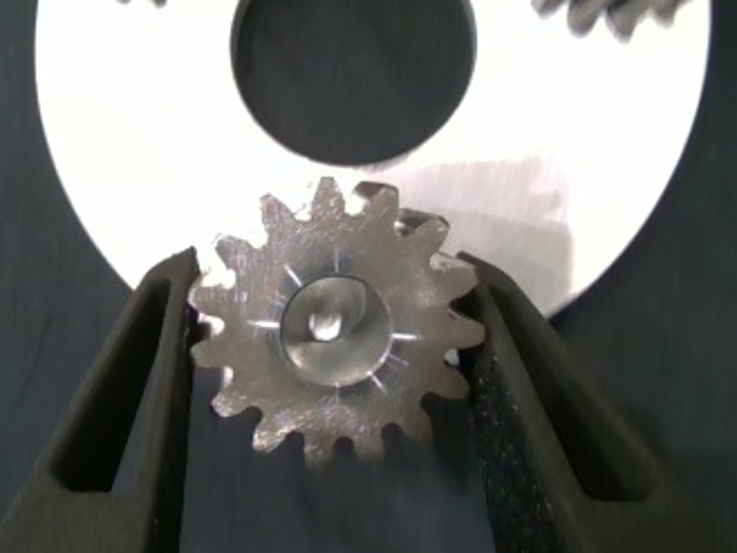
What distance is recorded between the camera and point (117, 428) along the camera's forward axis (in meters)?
0.088

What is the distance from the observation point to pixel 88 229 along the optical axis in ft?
0.511

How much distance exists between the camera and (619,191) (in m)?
0.157

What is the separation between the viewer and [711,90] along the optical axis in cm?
16.0

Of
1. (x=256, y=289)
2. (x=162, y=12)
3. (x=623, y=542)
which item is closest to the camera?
(x=623, y=542)

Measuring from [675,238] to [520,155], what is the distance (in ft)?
0.122

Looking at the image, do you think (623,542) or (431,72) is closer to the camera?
(623,542)

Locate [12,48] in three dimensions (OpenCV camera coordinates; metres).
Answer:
(-0.082, -0.053, 0.159)

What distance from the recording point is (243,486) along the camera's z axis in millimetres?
167

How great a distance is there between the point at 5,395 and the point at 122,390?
0.095m

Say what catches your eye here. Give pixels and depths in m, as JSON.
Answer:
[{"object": "smaller gear", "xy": [337, 323], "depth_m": 0.104}]

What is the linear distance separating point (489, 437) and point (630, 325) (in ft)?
0.237

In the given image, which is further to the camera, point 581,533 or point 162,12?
point 162,12

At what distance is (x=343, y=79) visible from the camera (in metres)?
0.159

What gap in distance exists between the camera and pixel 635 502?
0.272ft

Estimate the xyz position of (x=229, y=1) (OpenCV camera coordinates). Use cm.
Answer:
(-2.9, -5.7, 15.0)

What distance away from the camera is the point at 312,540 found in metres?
0.168

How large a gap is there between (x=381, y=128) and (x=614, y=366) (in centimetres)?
7.2
